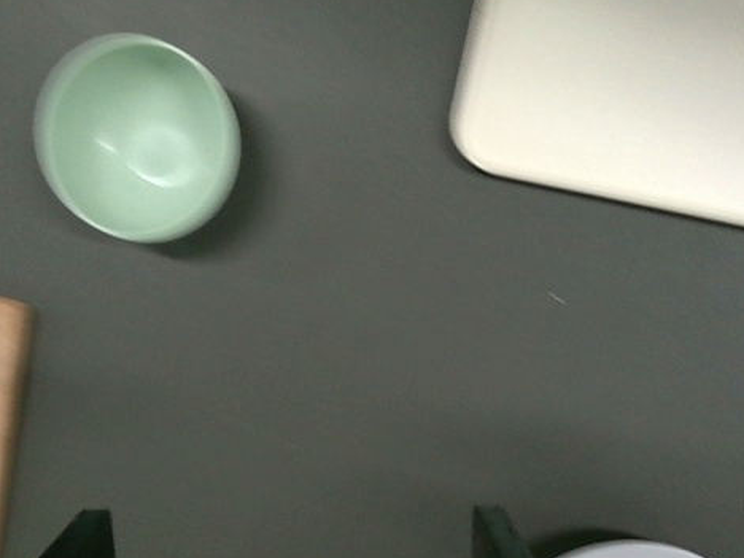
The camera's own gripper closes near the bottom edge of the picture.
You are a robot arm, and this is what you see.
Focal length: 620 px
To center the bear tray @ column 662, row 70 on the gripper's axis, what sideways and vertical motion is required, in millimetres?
right 247 mm, then up 214 mm

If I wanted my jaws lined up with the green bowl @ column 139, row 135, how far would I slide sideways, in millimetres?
left 136 mm

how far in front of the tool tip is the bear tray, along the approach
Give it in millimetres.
298 mm

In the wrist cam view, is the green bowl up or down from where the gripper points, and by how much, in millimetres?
up 170 mm

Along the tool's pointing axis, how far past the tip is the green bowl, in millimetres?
311 mm

